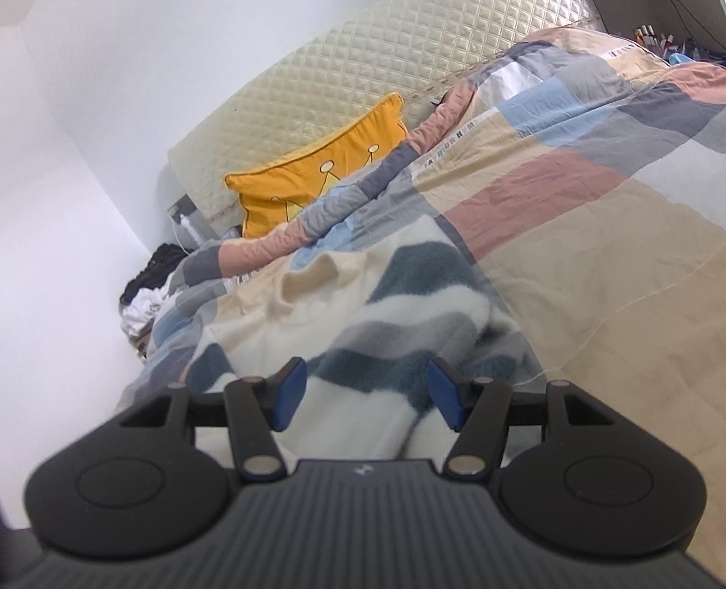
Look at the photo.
What is the distance between the camera and the yellow crown cushion near (312, 178)? (Unit: centimeters)
=> Approximately 104.3 cm.
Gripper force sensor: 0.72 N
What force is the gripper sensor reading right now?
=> 0.72 N
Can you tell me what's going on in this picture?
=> A black gripper with two fingers is held in front of a bed with a patchwork cover, a soft striped piece of fabric, a yellow cushion and a padded headboard.
Depth check: is the quilted cream headboard near (337, 70) in front of the patchwork duvet near (571, 188) from the camera's point of view?
=> nope
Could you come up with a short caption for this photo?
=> Robot gripper over a bed
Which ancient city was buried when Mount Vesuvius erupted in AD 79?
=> The Roman city of Pompeii was buried by the eruption.
What's the distance to the surface at (377, 357) from the camera position? (Unit: centimeters)
=> I'd say 30.2 cm.
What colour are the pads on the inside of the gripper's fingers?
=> Blue
